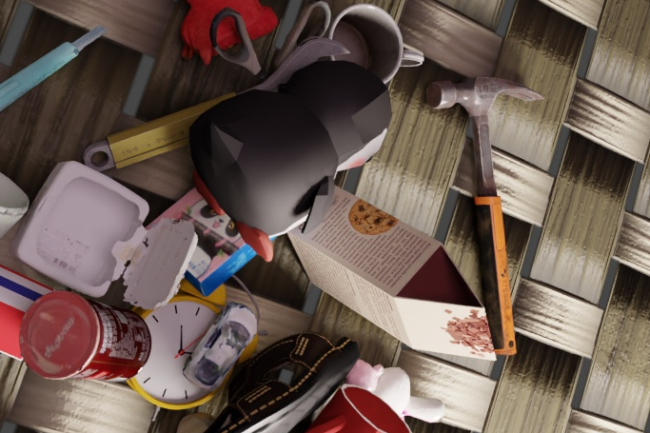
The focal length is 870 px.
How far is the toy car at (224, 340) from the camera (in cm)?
82.0
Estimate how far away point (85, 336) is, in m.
0.722
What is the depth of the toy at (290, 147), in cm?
78.0
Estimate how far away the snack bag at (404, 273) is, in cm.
83.2
